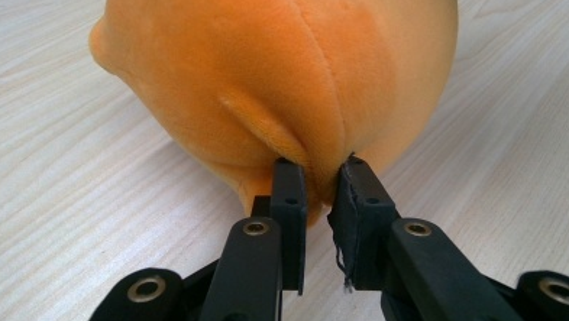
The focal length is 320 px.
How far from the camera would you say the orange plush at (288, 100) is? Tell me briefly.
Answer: The orange plush at (288, 100) is at a depth of 7.5 centimeters.
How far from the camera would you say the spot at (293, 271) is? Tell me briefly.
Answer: The spot at (293, 271) is at a depth of 7.4 centimeters.
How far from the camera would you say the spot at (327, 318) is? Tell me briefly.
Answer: The spot at (327, 318) is at a depth of 12.5 centimeters.
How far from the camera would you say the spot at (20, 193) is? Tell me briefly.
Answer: The spot at (20, 193) is at a depth of 15.1 centimeters.
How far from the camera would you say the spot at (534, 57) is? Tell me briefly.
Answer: The spot at (534, 57) is at a depth of 21.9 centimeters.
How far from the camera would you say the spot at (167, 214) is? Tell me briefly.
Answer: The spot at (167, 214) is at a depth of 14.7 centimeters.
